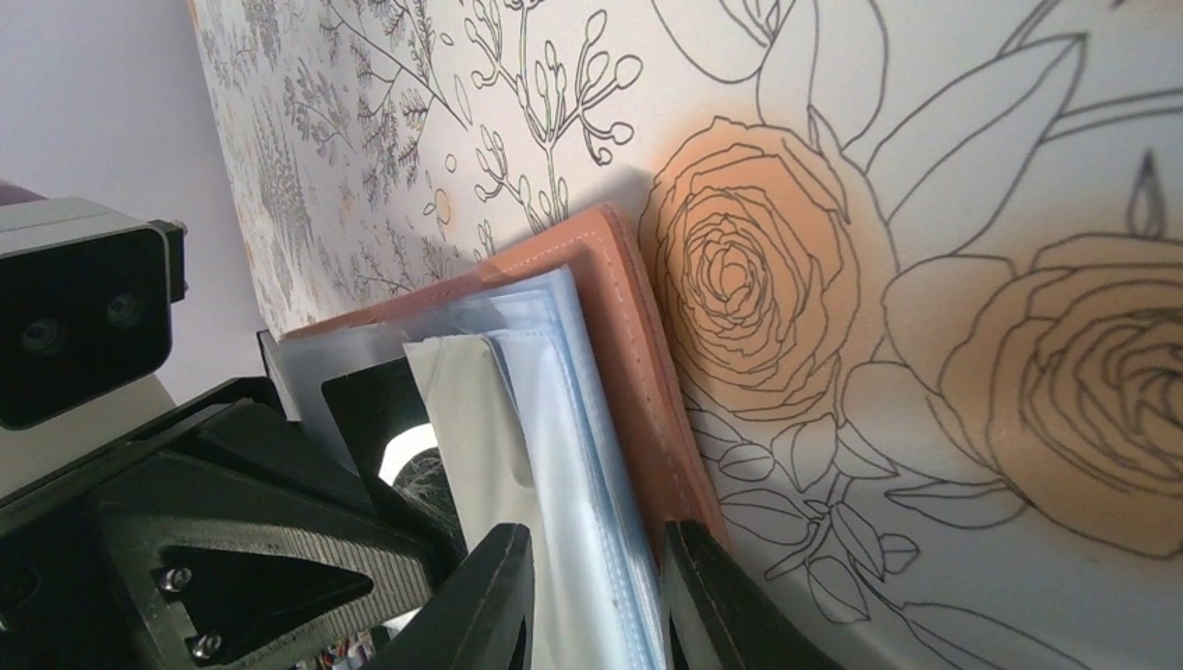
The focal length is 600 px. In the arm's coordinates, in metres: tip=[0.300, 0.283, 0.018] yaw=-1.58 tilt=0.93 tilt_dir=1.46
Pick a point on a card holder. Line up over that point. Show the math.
Card holder: pixel (634, 335)
Spot straight below the gripper: (626, 543)
Error right in the image ~ -0.002 m
Error up in the image ~ 0.035 m
Image right, in the arm's axes = (cos(yaw), sin(yaw)) = (cos(-1.58), sin(-1.58)) = (-0.009, -1.000)
Image up, in the arm's axes = (-sin(yaw), cos(yaw)) = (1.000, -0.009)
Move = error right * image right + error up * image up = -0.002 * (-0.009, -1.000) + 0.035 * (1.000, -0.009) = (0.035, 0.002) m
Goal = tip + move = (0.300, 0.283) + (0.035, 0.002) = (0.335, 0.285) m
Distance to move = sqrt(0.035**2 + 0.002**2) = 0.035 m
Already lined up (within 0.02 m)? 0.035 >= 0.02, so no
